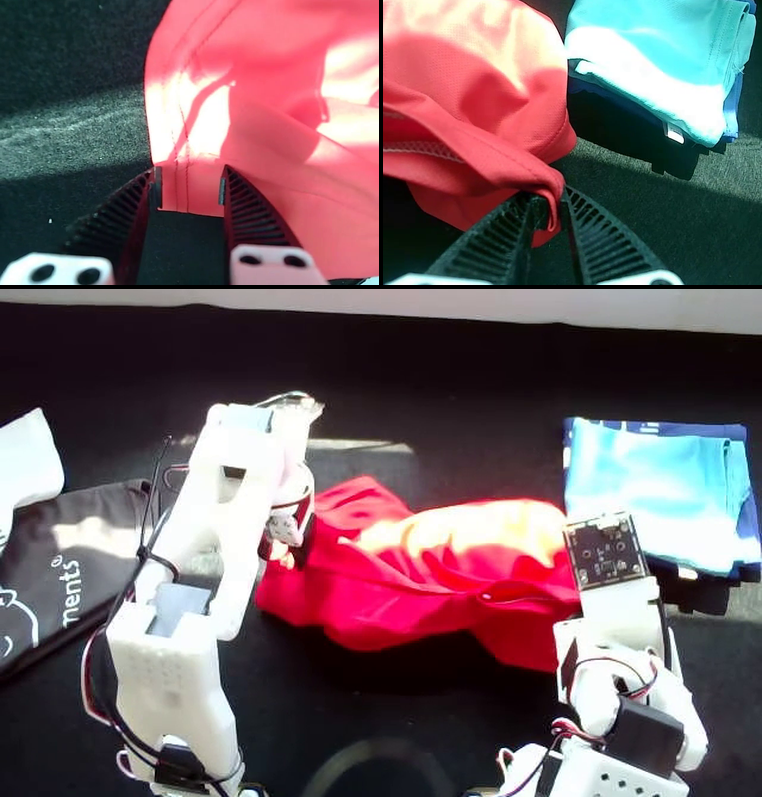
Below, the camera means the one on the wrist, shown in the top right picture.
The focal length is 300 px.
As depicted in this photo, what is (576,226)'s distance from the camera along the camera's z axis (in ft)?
0.342

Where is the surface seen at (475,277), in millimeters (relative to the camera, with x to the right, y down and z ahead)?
(-26, 36, 81)

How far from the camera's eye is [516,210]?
114mm

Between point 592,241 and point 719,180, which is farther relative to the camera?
point 719,180

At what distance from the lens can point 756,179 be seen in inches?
12.88

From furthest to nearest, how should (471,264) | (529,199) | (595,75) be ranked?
(595,75), (529,199), (471,264)

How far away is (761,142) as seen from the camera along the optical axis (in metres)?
0.340

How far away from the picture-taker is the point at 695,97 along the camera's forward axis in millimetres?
258

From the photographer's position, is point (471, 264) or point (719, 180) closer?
point (471, 264)

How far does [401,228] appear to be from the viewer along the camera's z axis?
20.5cm

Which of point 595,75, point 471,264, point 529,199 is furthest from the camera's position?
point 595,75

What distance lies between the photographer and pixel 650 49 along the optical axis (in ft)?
0.840

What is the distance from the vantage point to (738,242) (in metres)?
0.302

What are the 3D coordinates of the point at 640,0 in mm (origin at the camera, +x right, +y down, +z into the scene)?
(58, -121, 265)

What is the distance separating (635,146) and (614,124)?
2.8 cm

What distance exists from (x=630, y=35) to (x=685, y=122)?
0.273 feet

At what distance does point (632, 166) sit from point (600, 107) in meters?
0.059

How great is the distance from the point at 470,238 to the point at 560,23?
0.226 m

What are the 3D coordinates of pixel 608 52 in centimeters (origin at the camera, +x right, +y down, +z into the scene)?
(2.8, -6.9, 23.8)

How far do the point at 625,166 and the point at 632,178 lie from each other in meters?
0.012

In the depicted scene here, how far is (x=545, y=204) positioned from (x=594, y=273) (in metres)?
0.045

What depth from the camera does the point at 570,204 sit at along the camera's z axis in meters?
0.119

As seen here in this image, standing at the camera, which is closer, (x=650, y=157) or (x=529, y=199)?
(x=529, y=199)
